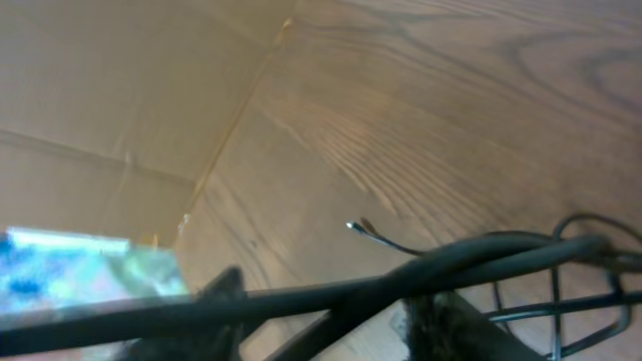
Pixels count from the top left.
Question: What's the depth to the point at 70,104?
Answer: 629mm

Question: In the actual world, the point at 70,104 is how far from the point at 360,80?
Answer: 561mm

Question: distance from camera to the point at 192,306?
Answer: 69mm

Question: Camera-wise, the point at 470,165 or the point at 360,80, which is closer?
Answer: The point at 470,165

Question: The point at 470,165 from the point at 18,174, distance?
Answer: 822mm

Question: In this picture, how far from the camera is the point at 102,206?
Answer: 757mm

